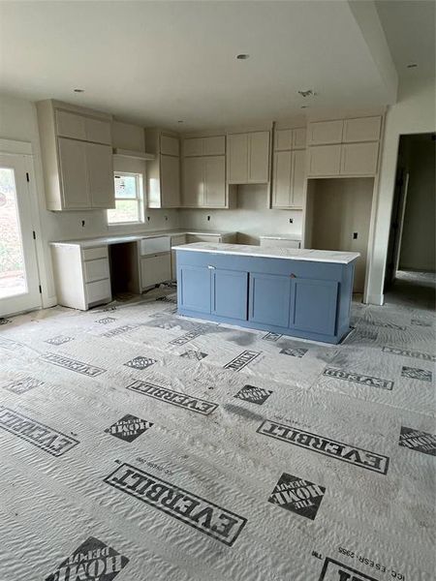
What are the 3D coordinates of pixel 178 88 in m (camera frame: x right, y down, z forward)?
(-0.45, -2.31, 4.32)

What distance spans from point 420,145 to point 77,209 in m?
7.08

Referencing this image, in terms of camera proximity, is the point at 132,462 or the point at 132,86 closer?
the point at 132,462

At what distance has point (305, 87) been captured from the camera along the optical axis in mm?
4285

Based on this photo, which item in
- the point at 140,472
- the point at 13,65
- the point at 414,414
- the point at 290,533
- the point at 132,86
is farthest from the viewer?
the point at 132,86

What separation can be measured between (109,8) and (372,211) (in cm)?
422

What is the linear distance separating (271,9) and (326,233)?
4.27 meters

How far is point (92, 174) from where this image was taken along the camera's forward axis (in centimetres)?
546

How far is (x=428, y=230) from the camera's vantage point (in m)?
8.36

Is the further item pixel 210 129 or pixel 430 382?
pixel 210 129

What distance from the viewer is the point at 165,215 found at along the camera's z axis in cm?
747

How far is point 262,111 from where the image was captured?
555cm

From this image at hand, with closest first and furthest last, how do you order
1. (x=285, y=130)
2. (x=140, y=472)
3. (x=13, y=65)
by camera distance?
(x=140, y=472)
(x=13, y=65)
(x=285, y=130)

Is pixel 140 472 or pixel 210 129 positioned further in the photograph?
pixel 210 129

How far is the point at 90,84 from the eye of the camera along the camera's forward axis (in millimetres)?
4148

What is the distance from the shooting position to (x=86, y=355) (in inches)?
147

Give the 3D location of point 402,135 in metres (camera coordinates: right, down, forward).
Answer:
(2.52, -2.12, 5.14)

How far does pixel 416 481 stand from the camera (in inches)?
81.7

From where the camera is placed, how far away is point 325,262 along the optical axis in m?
3.88

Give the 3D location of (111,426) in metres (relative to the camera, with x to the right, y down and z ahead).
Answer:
(-0.72, 0.93, 2.57)

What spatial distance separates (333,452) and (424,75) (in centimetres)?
480

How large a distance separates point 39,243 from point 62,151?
4.18 ft

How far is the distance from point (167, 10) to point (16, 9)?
3.26ft
